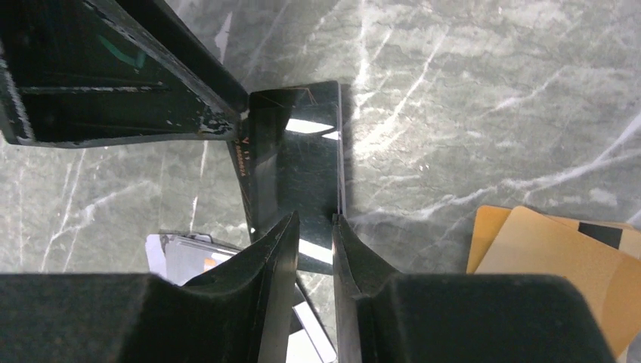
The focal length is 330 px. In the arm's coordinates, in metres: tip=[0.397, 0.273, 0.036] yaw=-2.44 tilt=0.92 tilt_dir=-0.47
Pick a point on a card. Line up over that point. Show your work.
Card: at (537, 246)
Spot straight below the gripper: (337, 213)
Error right in the image ≈ 0.088 m
Error up in the image ≈ -0.006 m
Image right, in the arm's axes = (cos(yaw), sin(yaw)) = (cos(-2.44), sin(-2.44)) = (-0.764, -0.645)
Image up, in the arm's axes = (-sin(yaw), cos(yaw)) = (0.645, -0.764)
Move = error right · image right + error up · image up = 0.088 · (-0.764, -0.645) + (-0.006) · (0.645, -0.764) = (-0.071, -0.052) m
Goal = tip + move = (0.397, 0.273) + (-0.071, -0.052) = (0.326, 0.221) m
Length of the move = √((-0.071)² + (-0.052)²) = 0.088 m
Lined up to begin with (within 0.02 m)? 0.088 ≥ 0.02, so no
